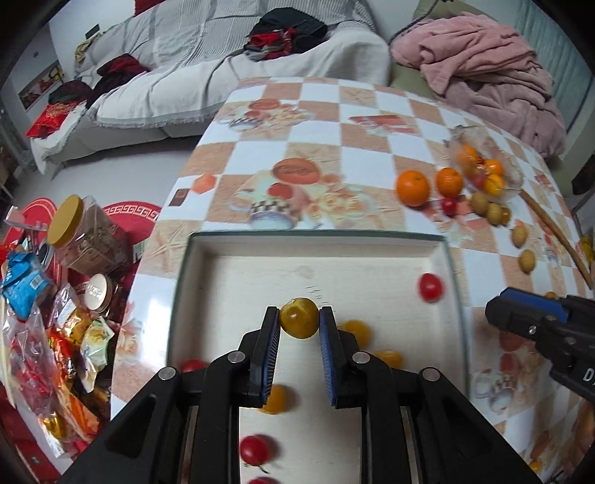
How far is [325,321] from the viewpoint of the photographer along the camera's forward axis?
0.105 metres

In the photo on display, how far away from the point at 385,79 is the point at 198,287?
0.755 m

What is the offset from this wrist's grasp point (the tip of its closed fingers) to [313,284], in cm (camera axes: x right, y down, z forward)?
(1.1, -1.1, 5.1)

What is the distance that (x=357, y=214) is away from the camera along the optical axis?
21.7cm

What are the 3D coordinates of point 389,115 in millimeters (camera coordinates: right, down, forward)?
(147, -227, 305)

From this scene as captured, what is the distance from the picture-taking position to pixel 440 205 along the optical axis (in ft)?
0.734

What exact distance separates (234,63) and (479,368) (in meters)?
1.062

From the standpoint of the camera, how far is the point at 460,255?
0.643ft

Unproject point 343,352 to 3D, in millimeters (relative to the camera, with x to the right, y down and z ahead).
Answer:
(17, 38, 83)

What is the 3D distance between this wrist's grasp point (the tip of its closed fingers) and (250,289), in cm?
6.3

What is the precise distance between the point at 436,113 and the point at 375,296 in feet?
1.259

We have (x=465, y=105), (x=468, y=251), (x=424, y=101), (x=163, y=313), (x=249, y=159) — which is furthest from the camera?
(x=465, y=105)

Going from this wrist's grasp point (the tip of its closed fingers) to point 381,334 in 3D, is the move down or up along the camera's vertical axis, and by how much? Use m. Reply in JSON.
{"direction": "down", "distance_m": 0.027}

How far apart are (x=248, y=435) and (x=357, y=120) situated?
1.284ft

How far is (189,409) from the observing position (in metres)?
0.062

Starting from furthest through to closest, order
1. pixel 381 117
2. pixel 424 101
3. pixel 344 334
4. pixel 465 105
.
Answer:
pixel 465 105 > pixel 424 101 > pixel 381 117 > pixel 344 334

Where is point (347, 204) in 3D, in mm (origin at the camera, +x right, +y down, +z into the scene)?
(48, -50, 222)

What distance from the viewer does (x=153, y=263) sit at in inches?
7.57

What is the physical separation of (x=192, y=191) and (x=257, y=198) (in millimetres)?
80

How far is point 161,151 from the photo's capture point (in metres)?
1.105

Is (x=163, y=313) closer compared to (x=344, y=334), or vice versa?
(x=344, y=334)

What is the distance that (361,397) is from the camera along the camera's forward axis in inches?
2.59

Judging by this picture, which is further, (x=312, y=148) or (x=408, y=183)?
(x=312, y=148)

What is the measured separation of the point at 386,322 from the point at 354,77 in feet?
2.439

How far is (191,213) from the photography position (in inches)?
8.55

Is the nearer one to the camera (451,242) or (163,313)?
(163,313)

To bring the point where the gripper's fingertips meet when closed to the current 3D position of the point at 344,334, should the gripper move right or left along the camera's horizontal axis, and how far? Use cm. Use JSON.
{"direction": "right", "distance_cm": 2.0}
